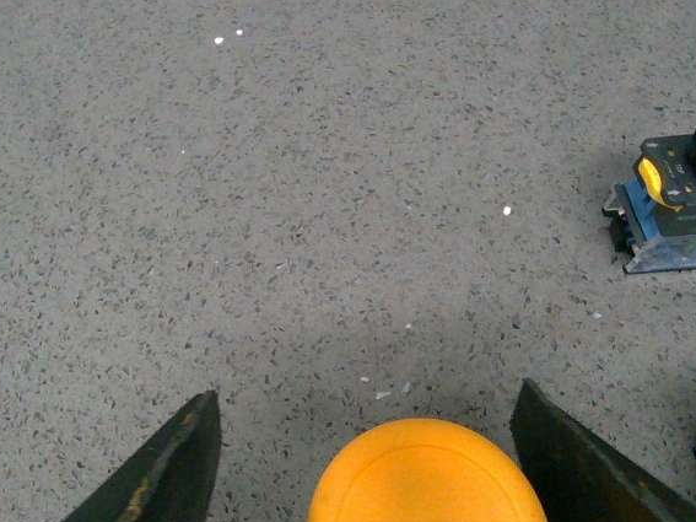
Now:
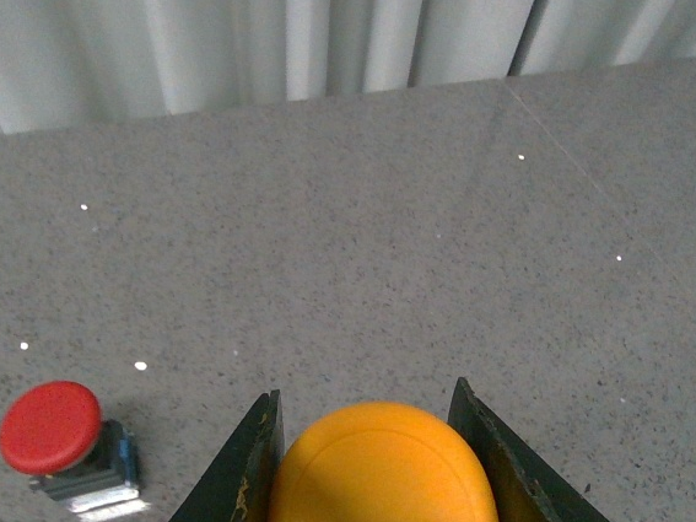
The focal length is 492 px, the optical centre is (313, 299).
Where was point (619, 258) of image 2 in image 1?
out of view
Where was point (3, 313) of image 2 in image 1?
[441, 38]
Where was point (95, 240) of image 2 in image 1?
out of view
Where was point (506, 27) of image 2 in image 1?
out of view
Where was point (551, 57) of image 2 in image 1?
out of view
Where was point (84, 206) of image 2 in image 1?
out of view
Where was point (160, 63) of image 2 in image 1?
out of view
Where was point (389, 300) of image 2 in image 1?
out of view
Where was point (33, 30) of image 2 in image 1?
out of view
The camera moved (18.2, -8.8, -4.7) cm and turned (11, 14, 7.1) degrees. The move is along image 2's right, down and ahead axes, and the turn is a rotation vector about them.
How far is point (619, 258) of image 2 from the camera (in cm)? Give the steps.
Match in image 1: out of view, so can't triangulate
Depth by eye ≈ 35.5 cm
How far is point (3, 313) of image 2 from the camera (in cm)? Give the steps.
Match in image 1: (441, 38)
Lens distortion: small
Without the rotation = (441, 38) rotated by (-11, -14, -7.1) degrees = (289, 149)
Disparity in x = 289 - 3 = 286 px
Pixels from centre = 289 - 313 = -24 px
Depth = (focal length * move right - pixels from centre * move ahead) / disparity = (492 * 18.2 - (-24) * (-4.7)) / 286 = (8954.4 - 112.8) / 286 = 8841.6 / 286 = 30.9 cm
